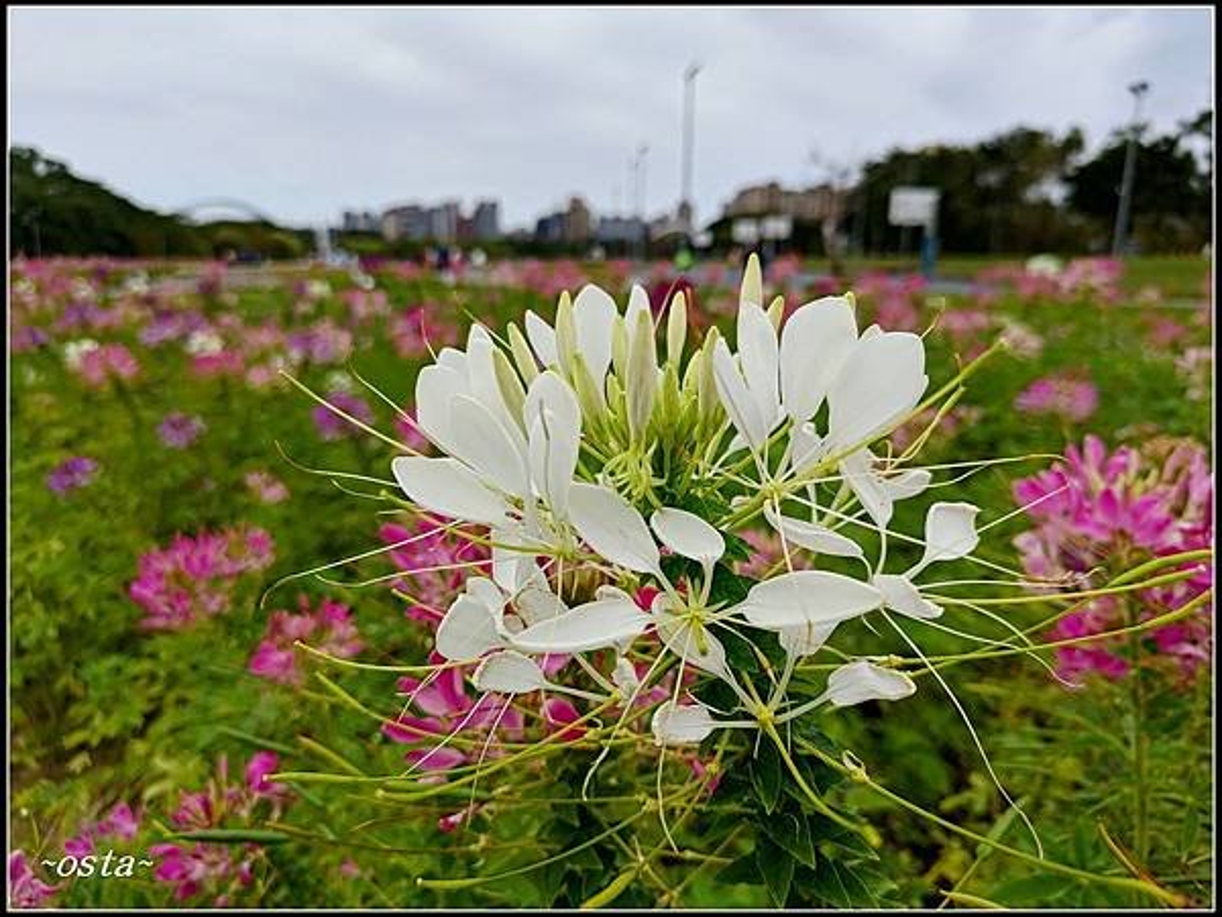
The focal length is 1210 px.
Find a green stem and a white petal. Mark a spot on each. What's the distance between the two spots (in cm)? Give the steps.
Green stem: at (990, 842), depth ~ 29.3 cm
White petal: at (585, 628), depth ~ 29.6 cm
Gap across the image ~ 11.1 cm
Depth gap = 29.6 - 29.3 = 0.3 cm
Total distance = sqrt(gap across the image**2 + depth gap**2) = sqrt(11.1**2 + 0.3**2) = 11.1 cm
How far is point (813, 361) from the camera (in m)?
0.313
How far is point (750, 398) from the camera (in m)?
0.305
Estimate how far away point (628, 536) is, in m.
0.297
